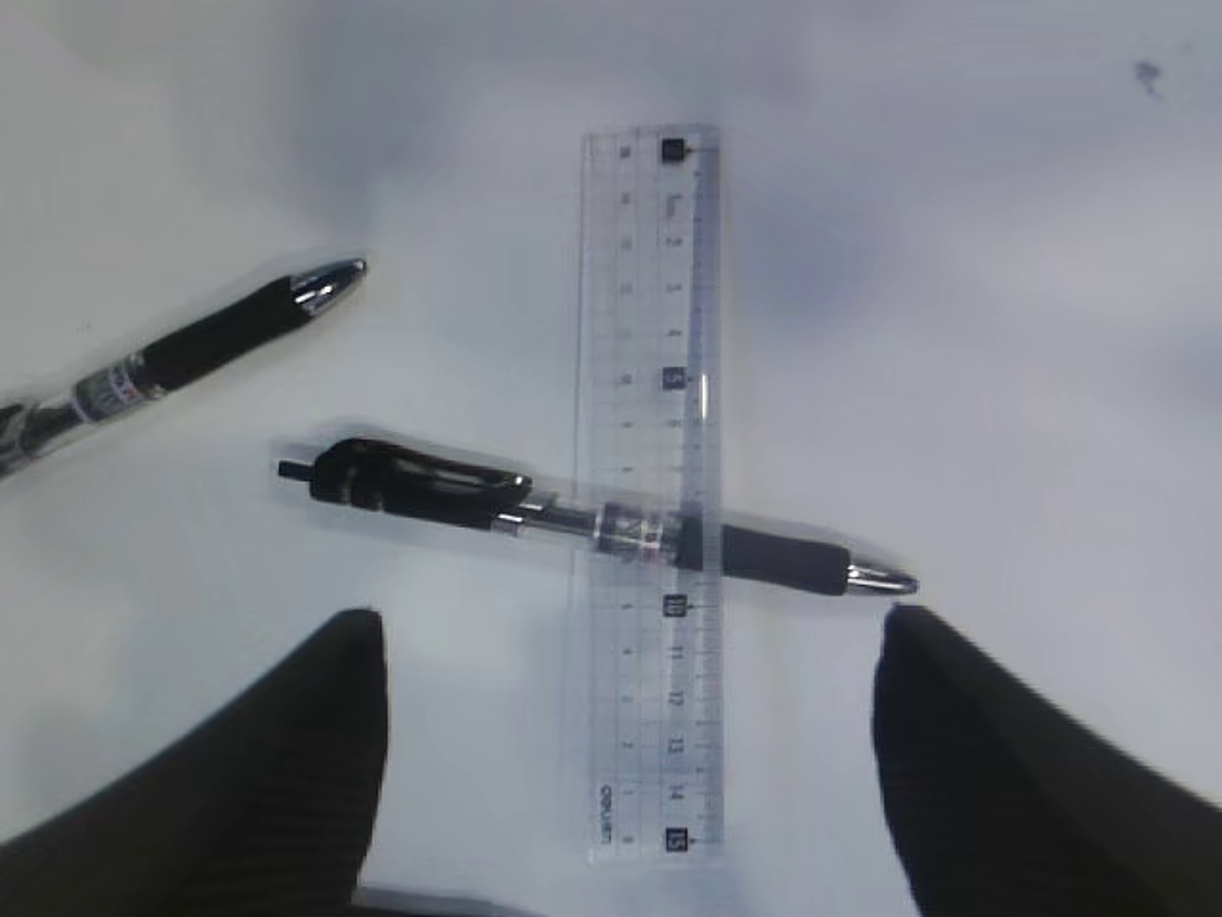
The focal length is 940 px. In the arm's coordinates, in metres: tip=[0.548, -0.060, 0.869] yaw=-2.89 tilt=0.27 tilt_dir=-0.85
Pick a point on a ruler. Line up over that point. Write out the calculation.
Ruler: at (646, 396)
Going straight down, the gripper lands at: (675, 512)
Gap right in the image ≈ -0.007 m
Gap up in the image ≈ 0.026 m
Image right, in the arm's axes = (cos(yaw), sin(yaw)) = (cos(-2.89), sin(-2.89)) = (-0.969, -0.249)
Image up, in the arm's axes = (-sin(yaw), cos(yaw)) = (0.249, -0.969)
Move = gap right · image right + gap up · image up = -0.007 · (-0.969, -0.249) + 0.026 · (0.249, -0.969) = (0.013, -0.023) m
Target = tip + move = (0.548, -0.060) + (0.013, -0.023) = (0.561, -0.083) m
Distance to move = √(0.013² + (-0.023)²) = 0.026 m
Lined up already (within 0.02 m)? 0.026 ≥ 0.02, so no
